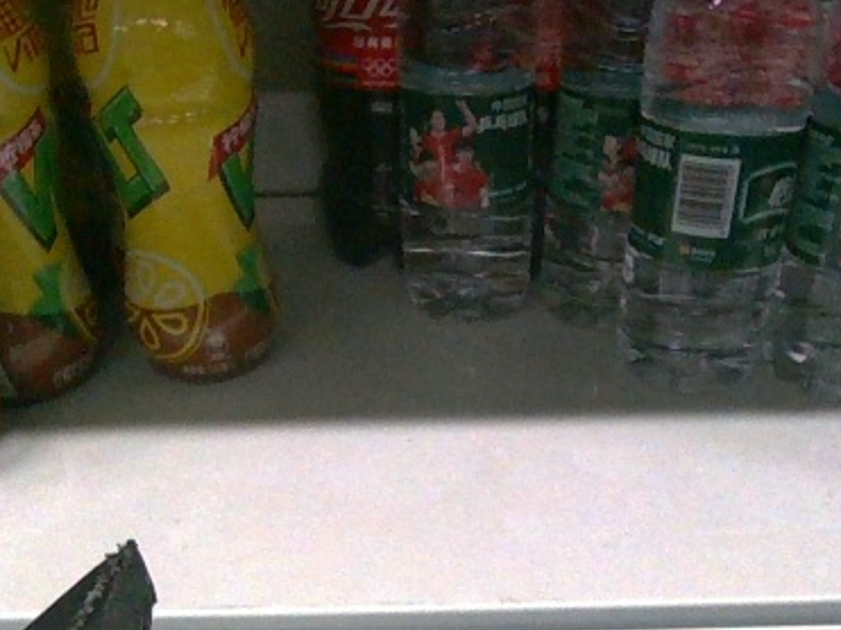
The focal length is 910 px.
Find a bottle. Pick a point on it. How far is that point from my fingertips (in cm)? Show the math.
Where the fingertips would meet: pixel (520, 595), depth ≈ 10.0 cm
Bottle: pixel (737, 5), depth ≈ 32.2 cm
Forward = object depth − fingertip depth = 32.2 − 10.0 = 22.2 cm
Right of the fingertips ≈ 9.7 cm
Down from the fingertips ≈ -16.0 cm
Distance = √(forward² + right² + down²) = √(22.2² + 9.7² + (-16.0)²) = 29.0 cm
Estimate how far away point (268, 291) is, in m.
0.408
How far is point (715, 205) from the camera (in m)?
0.352
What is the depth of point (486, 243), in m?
0.438
